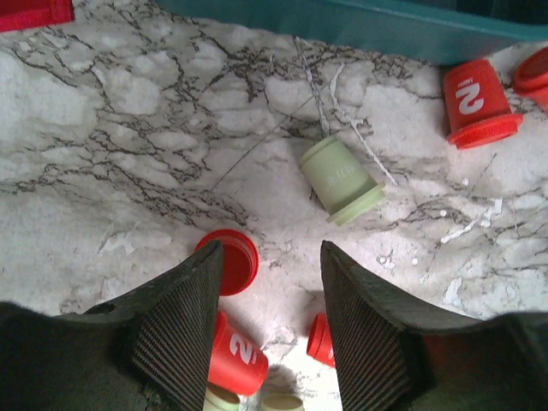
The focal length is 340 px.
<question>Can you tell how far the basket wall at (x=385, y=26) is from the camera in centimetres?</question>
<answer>14.9 cm</answer>
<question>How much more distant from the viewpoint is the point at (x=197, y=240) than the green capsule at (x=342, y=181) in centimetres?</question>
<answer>2.5 cm</answer>
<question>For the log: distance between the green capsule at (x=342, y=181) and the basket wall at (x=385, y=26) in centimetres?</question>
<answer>7.2 cm</answer>
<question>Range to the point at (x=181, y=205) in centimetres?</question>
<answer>19.2 cm</answer>
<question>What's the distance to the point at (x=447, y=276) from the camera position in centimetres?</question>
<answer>20.7 cm</answer>
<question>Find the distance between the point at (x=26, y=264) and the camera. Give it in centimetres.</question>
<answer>18.6 cm</answer>
